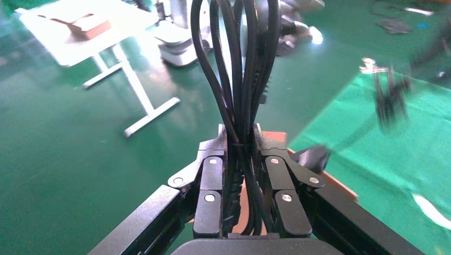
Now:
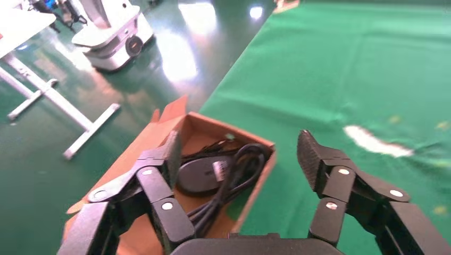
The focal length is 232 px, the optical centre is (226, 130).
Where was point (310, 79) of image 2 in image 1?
[389, 145]
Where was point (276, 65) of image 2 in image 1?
[359, 123]
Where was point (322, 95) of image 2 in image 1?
[398, 162]
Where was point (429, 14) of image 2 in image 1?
out of view
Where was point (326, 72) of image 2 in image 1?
[404, 142]
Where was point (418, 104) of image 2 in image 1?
out of view
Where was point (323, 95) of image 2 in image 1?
[398, 163]
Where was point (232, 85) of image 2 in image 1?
[319, 130]
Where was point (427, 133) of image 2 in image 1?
out of view
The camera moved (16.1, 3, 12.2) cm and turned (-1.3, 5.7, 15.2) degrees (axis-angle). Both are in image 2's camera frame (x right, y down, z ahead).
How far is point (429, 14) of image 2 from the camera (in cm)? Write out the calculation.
Match in image 1: out of view, so can't triangulate
Estimated depth: about 50.5 cm
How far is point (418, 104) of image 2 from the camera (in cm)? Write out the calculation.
Match in image 1: out of view, so can't triangulate
Estimated depth: about 39.0 cm
